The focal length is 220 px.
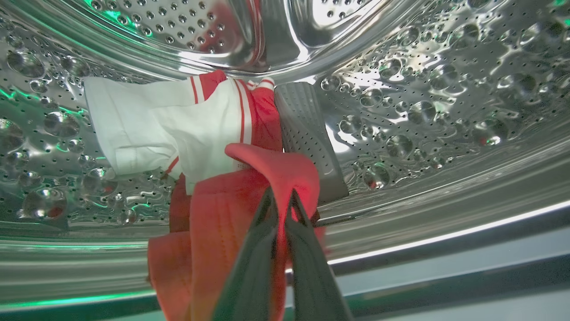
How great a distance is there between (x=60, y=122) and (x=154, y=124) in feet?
0.26

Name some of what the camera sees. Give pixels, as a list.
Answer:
- grey ribbed paddle (307, 133)

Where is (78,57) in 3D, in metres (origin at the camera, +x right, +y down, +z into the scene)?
(-0.210, -0.102, 0.211)

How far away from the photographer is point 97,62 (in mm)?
223

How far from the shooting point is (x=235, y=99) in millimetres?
241

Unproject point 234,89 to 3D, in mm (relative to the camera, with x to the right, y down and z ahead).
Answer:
(-57, -76, 248)

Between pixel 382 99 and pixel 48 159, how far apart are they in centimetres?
34.0

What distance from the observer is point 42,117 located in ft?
0.60

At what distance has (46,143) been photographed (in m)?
0.18

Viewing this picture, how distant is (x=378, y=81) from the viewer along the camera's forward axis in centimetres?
26.3

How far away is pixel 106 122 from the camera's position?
20.8 cm

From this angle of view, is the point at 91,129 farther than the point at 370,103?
No

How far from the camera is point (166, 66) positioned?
0.26 meters

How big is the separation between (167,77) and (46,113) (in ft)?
0.39

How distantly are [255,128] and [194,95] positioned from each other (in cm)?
8.7

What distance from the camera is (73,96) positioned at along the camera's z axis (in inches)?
8.04
